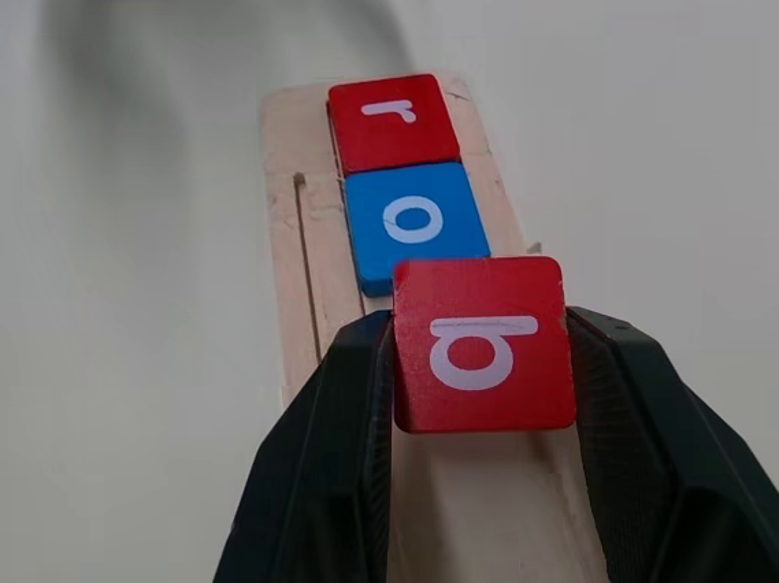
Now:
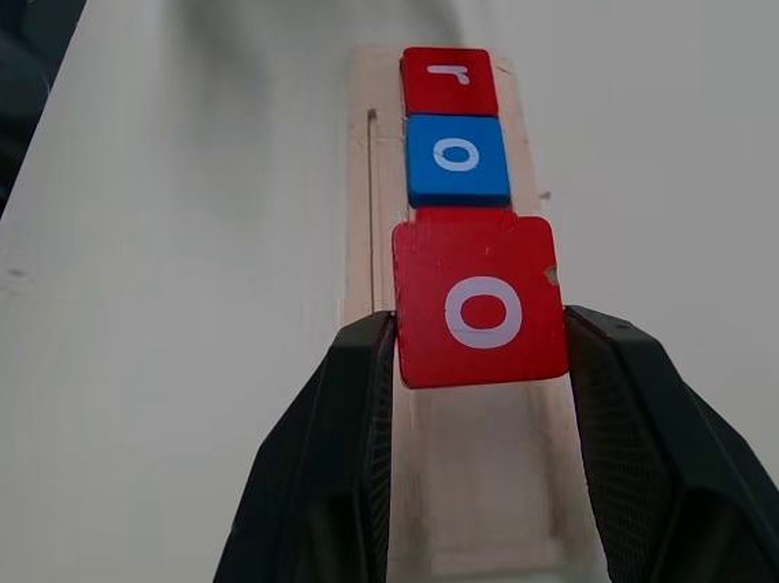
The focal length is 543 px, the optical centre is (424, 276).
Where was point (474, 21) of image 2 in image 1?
[414, 40]
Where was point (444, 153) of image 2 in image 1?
[397, 220]
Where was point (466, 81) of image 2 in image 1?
[412, 118]
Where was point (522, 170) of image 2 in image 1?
[500, 223]
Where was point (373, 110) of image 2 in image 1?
[299, 174]
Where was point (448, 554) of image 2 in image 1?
out of view
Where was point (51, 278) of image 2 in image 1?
out of view
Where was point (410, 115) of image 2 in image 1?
[347, 176]
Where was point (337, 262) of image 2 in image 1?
[275, 391]
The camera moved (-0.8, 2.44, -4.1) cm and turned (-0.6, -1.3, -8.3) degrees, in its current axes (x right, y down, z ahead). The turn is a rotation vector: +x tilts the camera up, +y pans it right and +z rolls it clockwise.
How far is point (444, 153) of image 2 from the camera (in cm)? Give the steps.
Same point in image 1: (397, 220)
Lens distortion: small
Corrected for the turn = (397, 220) rotated by (0.6, 1.3, 8.3) degrees = (418, 212)
Parallax in y = 212 - 153 = 59 px
Pixels from centre = 212 - 276 = -64 px
Depth = (focal length · move down - pixels from centre · move ahead) / parallax = (543 · 2.44 - (-64) · (-4.1)) / 59 = (1324.92 - 262.4) / 59 = 1062.52 / 59 = 18.0 cm
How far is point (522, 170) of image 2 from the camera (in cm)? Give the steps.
Same point in image 1: (500, 223)
Lens distortion: small
Corrected for the turn = (500, 223) rotated by (0.6, 1.3, 8.3) degrees = (520, 230)
Parallax in y = 230 - 170 = 60 px
Pixels from centre = 230 - 276 = -46 px
Depth = (focal length · move down - pixels from centre · move ahead) / parallax = (543 · 2.44 - (-46) · (-4.1)) / 60 = (1324.92 - 188.6) / 60 = 1136.32 / 60 = 18.9 cm
